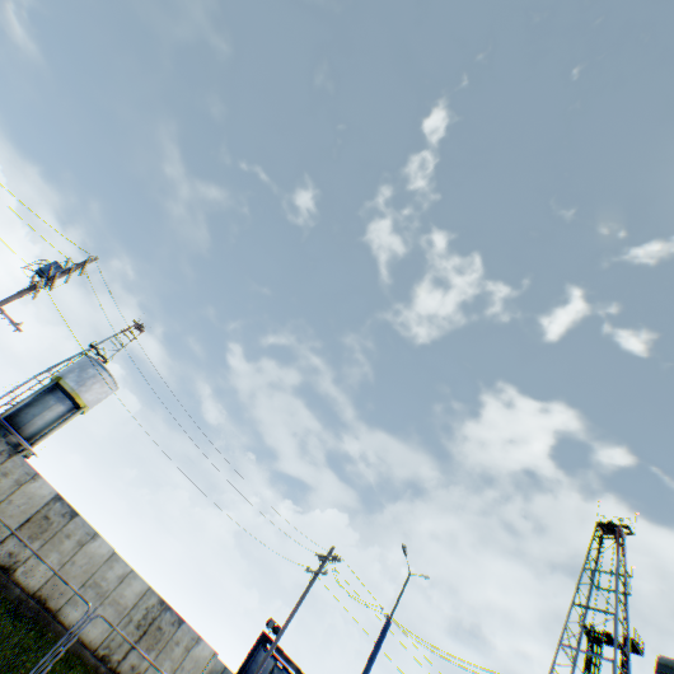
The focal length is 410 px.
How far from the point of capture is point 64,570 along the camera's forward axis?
58.5 ft

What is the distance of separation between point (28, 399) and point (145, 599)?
21366 mm

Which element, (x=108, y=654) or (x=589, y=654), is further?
(x=589, y=654)

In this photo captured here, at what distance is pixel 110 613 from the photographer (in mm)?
18545

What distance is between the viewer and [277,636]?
18.6 metres

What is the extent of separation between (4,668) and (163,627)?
36.6ft

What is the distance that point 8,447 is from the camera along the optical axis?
17419mm

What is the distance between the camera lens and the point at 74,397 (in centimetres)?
3399

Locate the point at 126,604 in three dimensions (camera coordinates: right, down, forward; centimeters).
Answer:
(-945, 1196, 1899)

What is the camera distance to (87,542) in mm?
18496

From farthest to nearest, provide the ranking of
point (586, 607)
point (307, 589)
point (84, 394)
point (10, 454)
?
point (586, 607)
point (84, 394)
point (307, 589)
point (10, 454)

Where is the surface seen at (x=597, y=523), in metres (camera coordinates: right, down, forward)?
(28.99, 20.51, 45.90)

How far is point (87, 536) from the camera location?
18.5 meters

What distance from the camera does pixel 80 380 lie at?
34.5 meters

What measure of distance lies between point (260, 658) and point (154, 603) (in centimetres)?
978

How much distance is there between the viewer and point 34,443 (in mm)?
32232

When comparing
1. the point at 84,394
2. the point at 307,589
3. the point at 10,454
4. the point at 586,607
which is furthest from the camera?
the point at 586,607

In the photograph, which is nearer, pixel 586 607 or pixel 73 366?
pixel 73 366

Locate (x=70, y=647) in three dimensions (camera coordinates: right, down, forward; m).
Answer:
(-10.95, 12.72, 17.48)

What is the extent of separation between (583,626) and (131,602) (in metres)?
43.1

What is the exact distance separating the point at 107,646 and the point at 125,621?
3.26 feet

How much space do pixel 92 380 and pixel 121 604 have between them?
838 inches

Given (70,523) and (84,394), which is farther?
(84,394)
